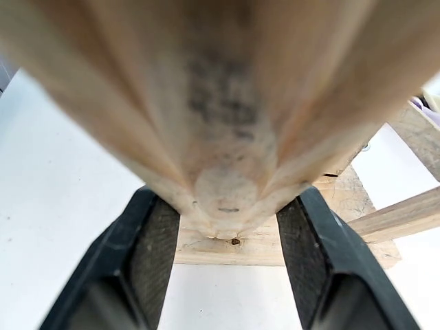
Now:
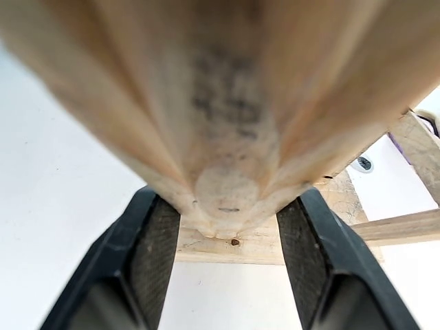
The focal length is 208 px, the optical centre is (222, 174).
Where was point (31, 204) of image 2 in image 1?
[65, 206]
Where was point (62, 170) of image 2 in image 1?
[87, 176]
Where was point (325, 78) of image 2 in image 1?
moved
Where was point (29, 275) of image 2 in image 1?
[71, 263]
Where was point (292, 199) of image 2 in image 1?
on the gripper
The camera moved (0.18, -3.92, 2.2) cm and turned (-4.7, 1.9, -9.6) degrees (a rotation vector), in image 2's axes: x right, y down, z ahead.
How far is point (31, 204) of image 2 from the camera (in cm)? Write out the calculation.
Same point in image 1: (65, 206)
Lens distortion: small
With the camera's turn undone = (65, 206) rotated by (4.7, -1.9, 9.6) degrees = (53, 162)
Disparity in y = 162 - 204 = -42 px
Pixels from centre = 162 - 174 = -12 px
Depth = (focal length · move down - pixels from centre · move ahead) / disparity = (208 · (-3.92) - (-12) · 2.2) / (-42) = (-815.36 - (-26.4)) / (-42) = -788.96 / (-42) = 18.8 cm
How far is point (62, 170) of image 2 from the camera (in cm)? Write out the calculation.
Same point in image 1: (87, 176)
Lens distortion: small
With the camera's turn undone = (87, 176) rotated by (4.7, -1.9, 9.6) degrees = (79, 135)
Disparity in y = 135 - 170 = -35 px
Pixels from centre = 135 - 174 = -39 px
Depth = (focal length · move down - pixels from centre · move ahead) / disparity = (208 · (-3.92) - (-39) · 2.2) / (-35) = (-815.36 - (-85.8)) / (-35) = -729.56 / (-35) = 20.8 cm
